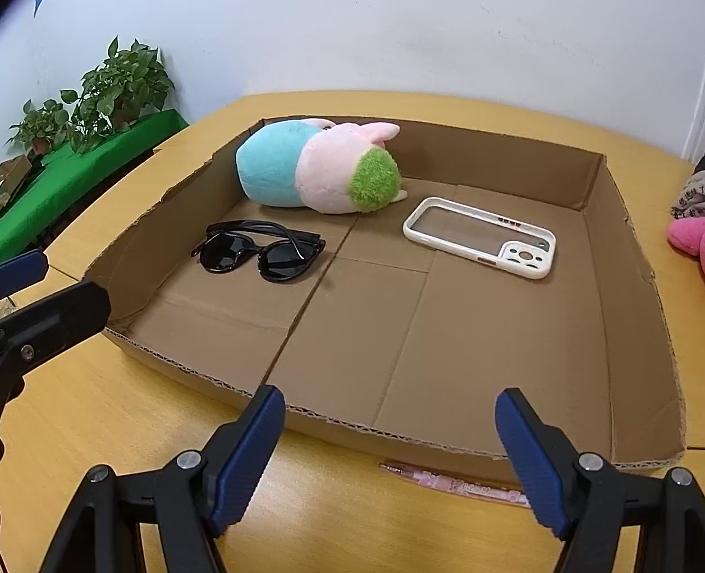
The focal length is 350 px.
Give the depth of the spot at (x=238, y=161) relative to the camera.
34.9 cm
Judge whether the spot at (x=452, y=398) lies more than 14 cm away from the camera.
Yes
In this picture, how far from the camera is the spot at (x=241, y=113)?
79.2 cm
Find the depth of the spot at (x=520, y=525).
15.4 cm
Estimate the distance that separates the spot at (x=452, y=398) and the spot at (x=241, y=113).
85.9 cm
Depth check: which is nearer the camera, the spot at (x=645, y=382) or the spot at (x=113, y=157)?
The spot at (x=645, y=382)
depth from camera for the spot at (x=358, y=458)
20.1 cm
Can you estimate how far the spot at (x=520, y=525) is from the spot at (x=238, y=161)?
40.9 cm
